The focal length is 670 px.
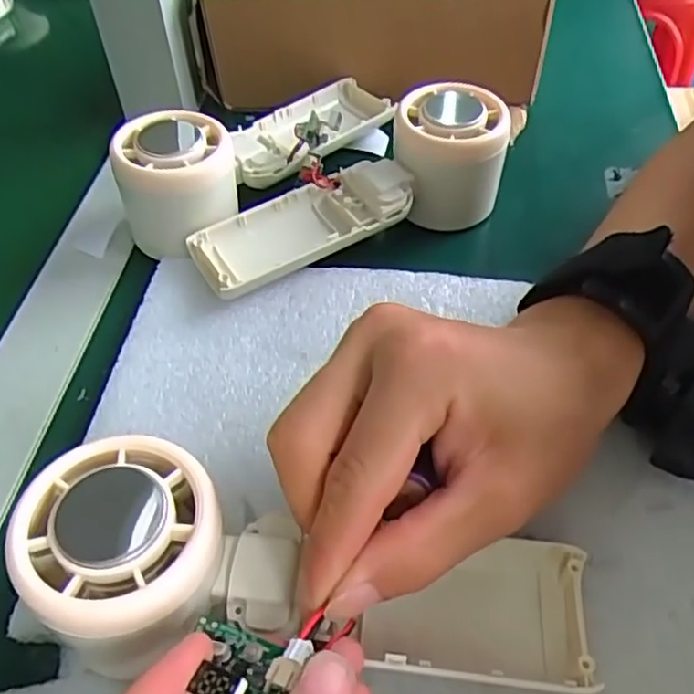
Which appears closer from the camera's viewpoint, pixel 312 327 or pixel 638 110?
pixel 312 327

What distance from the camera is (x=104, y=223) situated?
0.35m

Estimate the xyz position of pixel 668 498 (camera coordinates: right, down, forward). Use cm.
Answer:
(11.7, 5.5, 24.3)

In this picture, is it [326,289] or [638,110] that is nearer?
[326,289]

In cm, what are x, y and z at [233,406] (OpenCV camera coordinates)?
(-4.6, 2.4, 27.1)

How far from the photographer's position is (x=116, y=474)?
0.627ft

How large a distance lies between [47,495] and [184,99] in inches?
11.59

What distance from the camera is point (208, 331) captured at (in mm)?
294

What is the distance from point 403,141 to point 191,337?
0.14 m

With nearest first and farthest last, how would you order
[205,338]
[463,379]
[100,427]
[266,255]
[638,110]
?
[463,379], [100,427], [205,338], [266,255], [638,110]

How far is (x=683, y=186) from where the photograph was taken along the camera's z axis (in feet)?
0.94

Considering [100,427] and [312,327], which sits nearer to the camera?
[100,427]

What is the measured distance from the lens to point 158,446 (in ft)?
0.66

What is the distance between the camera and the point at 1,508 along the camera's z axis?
25.6cm

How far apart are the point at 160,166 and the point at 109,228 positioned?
0.220 ft

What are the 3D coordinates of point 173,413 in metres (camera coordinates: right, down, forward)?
(-0.070, 0.027, 0.269)

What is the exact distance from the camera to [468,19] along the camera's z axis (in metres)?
0.36

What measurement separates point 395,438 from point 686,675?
12.3cm

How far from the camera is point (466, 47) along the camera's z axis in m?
0.37

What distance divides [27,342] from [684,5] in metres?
1.45

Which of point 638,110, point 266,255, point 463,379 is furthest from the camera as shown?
point 638,110

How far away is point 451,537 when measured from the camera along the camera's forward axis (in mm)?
178
